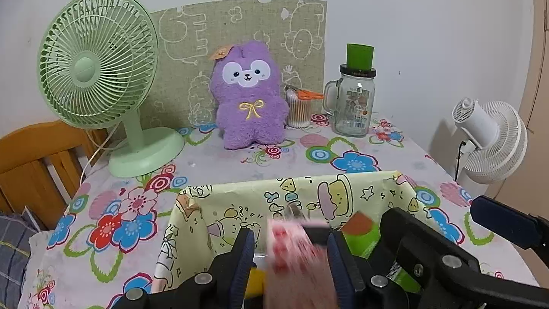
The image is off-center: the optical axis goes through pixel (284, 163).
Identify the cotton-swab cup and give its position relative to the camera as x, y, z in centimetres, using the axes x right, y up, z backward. [2.4, 13.3, -47.4]
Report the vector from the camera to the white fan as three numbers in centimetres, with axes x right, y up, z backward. [60.2, 10.1, -51.1]
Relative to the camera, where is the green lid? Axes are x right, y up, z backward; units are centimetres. [13.2, 21.6, -38.1]
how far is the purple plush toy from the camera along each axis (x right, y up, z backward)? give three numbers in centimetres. [-6.7, 13.3, -39.6]
